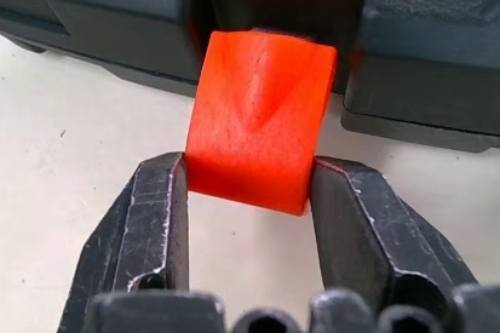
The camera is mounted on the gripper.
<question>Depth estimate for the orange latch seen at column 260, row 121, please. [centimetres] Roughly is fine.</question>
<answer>10 centimetres</answer>
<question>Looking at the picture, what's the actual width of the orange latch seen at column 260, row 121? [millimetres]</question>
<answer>27 millimetres</answer>
